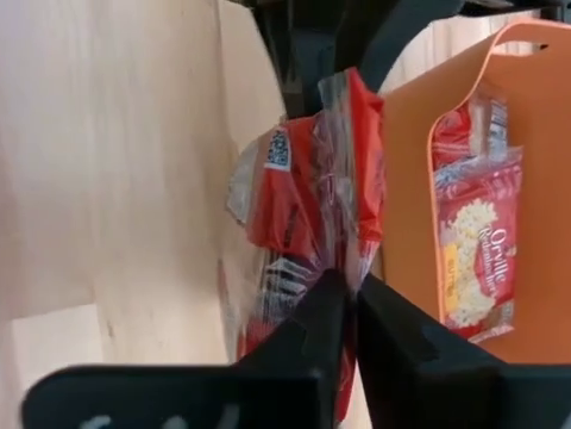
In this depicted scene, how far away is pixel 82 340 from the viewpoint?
0.231 m

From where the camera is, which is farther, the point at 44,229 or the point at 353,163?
the point at 44,229

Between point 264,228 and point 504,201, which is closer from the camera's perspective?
point 264,228

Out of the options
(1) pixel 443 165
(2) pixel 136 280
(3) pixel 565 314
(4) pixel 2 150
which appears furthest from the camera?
(3) pixel 565 314

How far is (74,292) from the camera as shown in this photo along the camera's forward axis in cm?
22.9

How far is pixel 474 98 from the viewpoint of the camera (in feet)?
1.039

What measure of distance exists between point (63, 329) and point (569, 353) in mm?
395

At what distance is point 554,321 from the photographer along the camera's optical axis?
1.135ft

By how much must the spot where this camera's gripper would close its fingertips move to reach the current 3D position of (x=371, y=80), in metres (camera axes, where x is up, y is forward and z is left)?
(0.071, 0.041, -0.016)

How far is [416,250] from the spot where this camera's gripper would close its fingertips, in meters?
0.190

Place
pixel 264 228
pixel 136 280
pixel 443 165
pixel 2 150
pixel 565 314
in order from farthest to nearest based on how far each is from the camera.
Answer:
pixel 565 314 > pixel 443 165 > pixel 136 280 > pixel 2 150 > pixel 264 228

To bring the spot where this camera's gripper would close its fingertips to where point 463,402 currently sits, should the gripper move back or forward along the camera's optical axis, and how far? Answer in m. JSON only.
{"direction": "back", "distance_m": 0.065}

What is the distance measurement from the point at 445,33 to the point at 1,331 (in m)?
0.415

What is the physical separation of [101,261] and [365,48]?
0.619 feet

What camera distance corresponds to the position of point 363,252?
0.295 feet

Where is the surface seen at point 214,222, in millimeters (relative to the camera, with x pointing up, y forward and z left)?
(-5, 265, 47)

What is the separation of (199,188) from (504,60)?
0.254 meters

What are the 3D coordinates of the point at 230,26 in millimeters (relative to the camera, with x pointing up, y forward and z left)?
(127, 264, 37)

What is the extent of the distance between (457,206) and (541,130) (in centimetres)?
13.6

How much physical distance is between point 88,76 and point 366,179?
20.2cm

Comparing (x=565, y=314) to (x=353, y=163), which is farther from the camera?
(x=565, y=314)

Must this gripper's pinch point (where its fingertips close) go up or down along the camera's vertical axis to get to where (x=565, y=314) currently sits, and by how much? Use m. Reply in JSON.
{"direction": "down", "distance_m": 0.074}

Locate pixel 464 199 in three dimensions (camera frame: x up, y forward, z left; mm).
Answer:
(12, 290, -139)

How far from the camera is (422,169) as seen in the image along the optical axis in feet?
0.846

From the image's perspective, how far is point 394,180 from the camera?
11.53 inches

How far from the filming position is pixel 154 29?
0.795 feet

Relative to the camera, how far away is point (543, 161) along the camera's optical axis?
34.3cm
